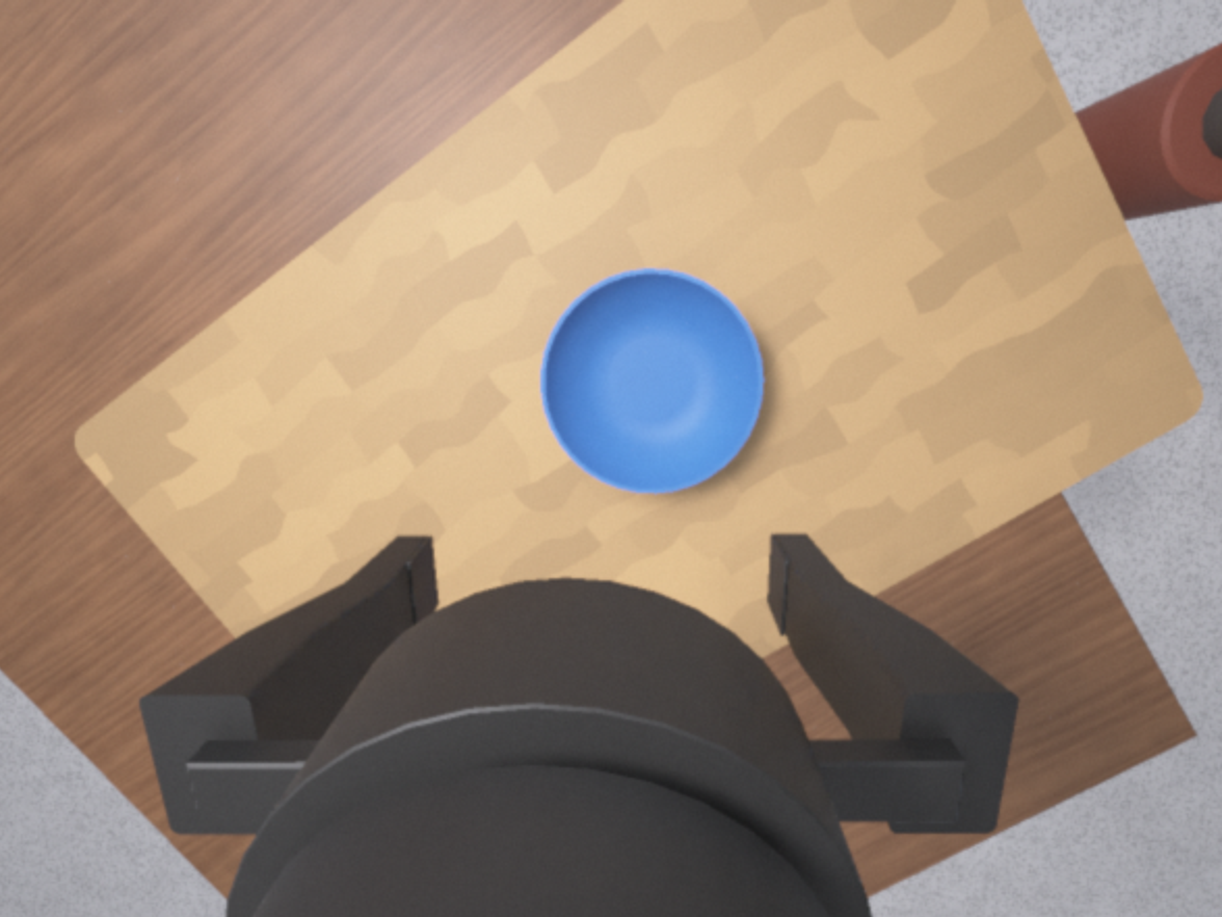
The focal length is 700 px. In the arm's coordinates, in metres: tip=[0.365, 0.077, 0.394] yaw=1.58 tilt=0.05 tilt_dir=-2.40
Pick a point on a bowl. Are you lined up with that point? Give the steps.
Bowl: pixel (651, 381)
Where the gripper would land: (639, 401)
Gap right in the image ≈ 0.008 m
Gap up in the image ≈ 0.013 m
Image right, in the arm's axes = (cos(yaw), sin(yaw)) = (cos(1.58), sin(1.58)) = (-0.009, 1.000)
Image up, in the arm's axes = (-sin(yaw), cos(yaw)) = (-1.000, -0.009)
Move = gap right × image right + gap up × image up = 0.008 × (-0.009, 1.000) + 0.013 × (-1.000, -0.009) = (-0.013, 0.008) m
Target = tip + move = (0.365, 0.077) + (-0.013, 0.008) = (0.352, 0.085) m
Length of the move = √((-0.013)² + 0.008²) = 0.015 m
Lined up (within 0.02 m)? 0.015 < 0.02, so yes
